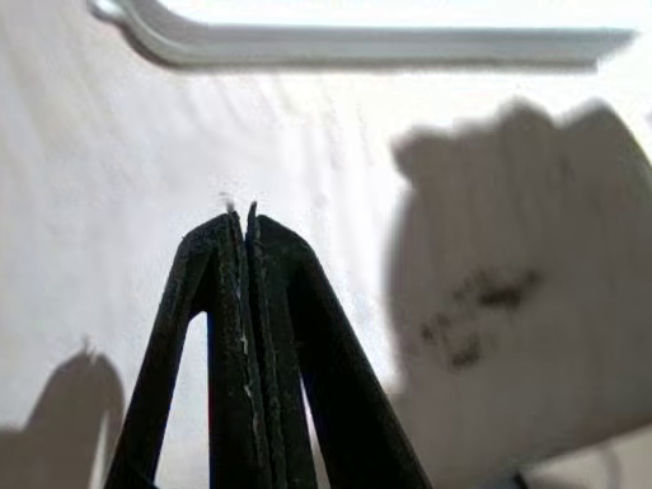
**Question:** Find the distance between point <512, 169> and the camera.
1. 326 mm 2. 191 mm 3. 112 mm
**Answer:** 1. 326 mm

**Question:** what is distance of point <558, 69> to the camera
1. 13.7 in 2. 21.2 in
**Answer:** 1. 13.7 in

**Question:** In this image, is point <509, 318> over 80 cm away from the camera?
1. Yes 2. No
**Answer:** 2. No

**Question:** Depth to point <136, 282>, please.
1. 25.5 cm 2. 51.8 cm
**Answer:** 1. 25.5 cm

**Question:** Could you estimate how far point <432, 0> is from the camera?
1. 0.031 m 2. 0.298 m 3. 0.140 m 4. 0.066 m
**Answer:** 2. 0.298 m

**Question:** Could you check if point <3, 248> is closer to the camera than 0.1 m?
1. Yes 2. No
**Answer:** 2. No

